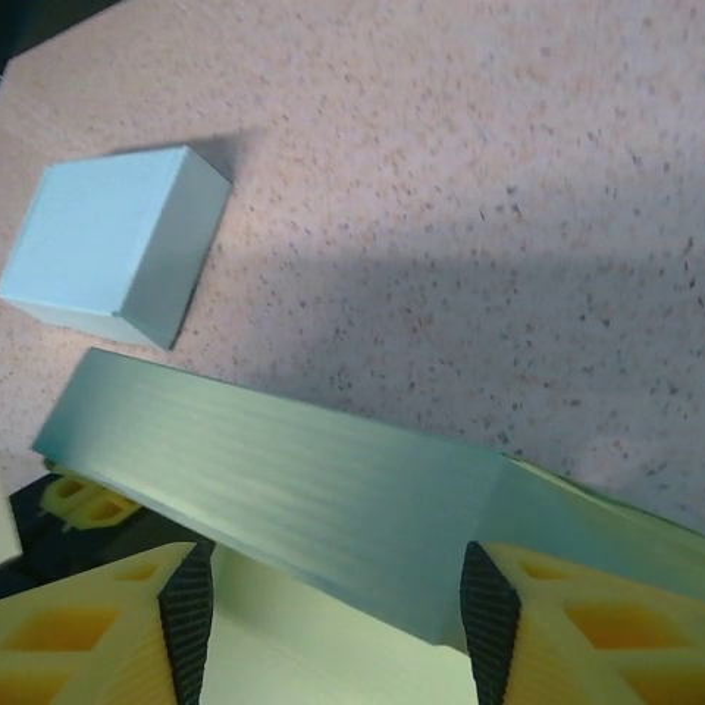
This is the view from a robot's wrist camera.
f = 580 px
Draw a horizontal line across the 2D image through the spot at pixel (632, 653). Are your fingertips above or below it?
Above.
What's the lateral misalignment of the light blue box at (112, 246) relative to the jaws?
0.124 metres to the left.
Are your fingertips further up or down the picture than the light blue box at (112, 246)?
Down.
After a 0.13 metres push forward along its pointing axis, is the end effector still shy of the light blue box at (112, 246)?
Yes.
